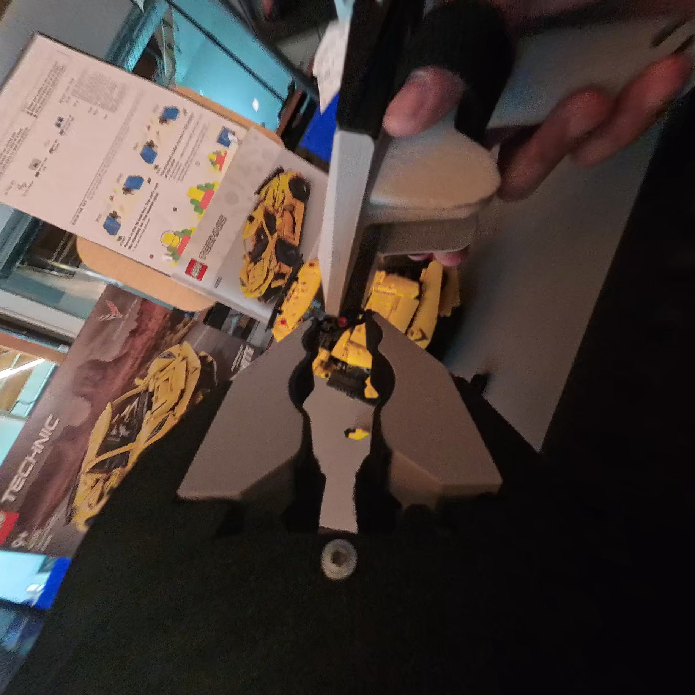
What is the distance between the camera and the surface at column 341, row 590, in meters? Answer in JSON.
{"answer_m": 0.046}

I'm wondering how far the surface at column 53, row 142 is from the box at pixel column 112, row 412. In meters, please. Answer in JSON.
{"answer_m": 0.445}

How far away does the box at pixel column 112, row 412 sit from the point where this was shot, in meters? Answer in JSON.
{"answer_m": 0.464}

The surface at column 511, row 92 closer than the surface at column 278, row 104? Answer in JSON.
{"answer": true}

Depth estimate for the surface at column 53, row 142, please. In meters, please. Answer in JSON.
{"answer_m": 0.490}

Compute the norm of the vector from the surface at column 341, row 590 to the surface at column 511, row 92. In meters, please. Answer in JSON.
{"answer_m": 0.160}

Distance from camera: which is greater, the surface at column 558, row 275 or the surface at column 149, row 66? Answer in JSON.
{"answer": "surface at column 149, row 66"}

